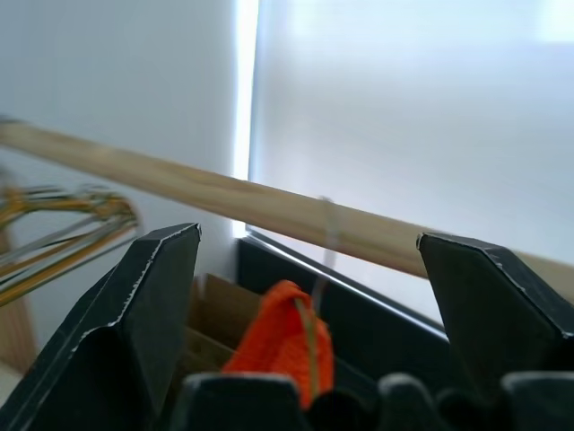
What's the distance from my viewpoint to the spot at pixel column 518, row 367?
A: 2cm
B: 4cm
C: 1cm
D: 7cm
D

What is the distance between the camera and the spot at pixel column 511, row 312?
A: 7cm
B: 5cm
A

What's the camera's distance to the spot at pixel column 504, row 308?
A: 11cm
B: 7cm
B

